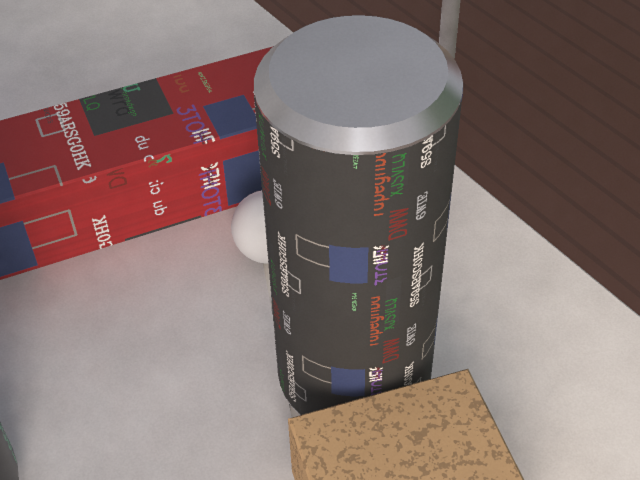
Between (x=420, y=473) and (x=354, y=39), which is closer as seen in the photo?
(x=354, y=39)

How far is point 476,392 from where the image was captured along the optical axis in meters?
0.306

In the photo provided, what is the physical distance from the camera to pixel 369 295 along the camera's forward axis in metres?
0.277

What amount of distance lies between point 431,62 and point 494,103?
4.954 ft

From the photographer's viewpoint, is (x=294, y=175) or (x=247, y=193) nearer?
(x=294, y=175)

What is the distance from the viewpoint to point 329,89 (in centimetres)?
24.6

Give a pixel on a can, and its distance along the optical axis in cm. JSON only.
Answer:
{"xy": [355, 203], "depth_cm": 25.0}

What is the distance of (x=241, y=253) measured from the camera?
0.390m

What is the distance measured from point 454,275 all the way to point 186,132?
0.377 feet

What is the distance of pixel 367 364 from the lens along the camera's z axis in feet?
0.987

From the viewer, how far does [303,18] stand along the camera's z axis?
1903 mm

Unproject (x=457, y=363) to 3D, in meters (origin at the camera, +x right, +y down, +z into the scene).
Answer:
(0.049, 0.044, 0.354)

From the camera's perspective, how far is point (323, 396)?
317 mm

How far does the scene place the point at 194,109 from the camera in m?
0.388

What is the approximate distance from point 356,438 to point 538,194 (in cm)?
132.9

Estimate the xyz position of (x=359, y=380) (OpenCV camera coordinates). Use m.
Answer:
(0.012, 0.043, 0.307)

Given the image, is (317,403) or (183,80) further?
(183,80)

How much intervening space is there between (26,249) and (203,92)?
0.091m
